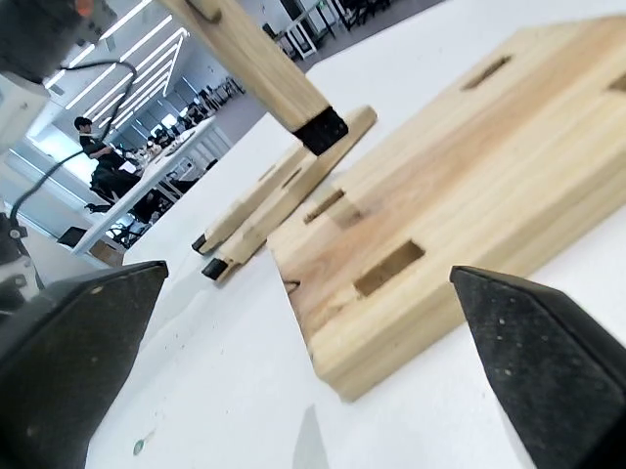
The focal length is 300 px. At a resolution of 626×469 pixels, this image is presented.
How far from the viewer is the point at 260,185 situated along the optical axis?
0.34m

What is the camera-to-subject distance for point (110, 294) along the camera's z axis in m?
0.07

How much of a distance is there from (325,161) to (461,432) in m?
0.25

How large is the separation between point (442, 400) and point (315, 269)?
0.292ft

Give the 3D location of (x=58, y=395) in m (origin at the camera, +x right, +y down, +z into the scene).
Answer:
(-0.048, 0.027, 0.056)

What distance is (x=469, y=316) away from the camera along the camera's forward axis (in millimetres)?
84

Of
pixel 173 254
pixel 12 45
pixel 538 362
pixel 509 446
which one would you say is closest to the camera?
pixel 538 362

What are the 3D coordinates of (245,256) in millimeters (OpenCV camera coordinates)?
(-62, 5, 275)

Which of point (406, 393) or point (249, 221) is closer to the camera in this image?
point (406, 393)

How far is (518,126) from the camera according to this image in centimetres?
14.5

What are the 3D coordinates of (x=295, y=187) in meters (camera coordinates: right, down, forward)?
(-0.016, -0.062, 0.283)

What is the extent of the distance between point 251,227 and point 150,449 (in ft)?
0.59

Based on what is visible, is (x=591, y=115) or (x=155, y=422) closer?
(x=591, y=115)

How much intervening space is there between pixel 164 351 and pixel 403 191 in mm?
239

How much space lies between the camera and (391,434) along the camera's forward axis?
0.11 meters

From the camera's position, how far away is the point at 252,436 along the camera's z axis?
14.7cm

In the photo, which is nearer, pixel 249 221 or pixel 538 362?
pixel 538 362

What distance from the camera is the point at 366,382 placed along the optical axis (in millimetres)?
123

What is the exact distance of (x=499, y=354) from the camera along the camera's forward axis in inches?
2.88

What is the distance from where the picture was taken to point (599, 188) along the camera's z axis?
0.11m

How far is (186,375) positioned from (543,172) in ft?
0.80

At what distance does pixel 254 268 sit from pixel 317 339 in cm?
14.1

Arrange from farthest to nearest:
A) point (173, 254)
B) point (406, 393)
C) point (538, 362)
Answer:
point (173, 254)
point (406, 393)
point (538, 362)
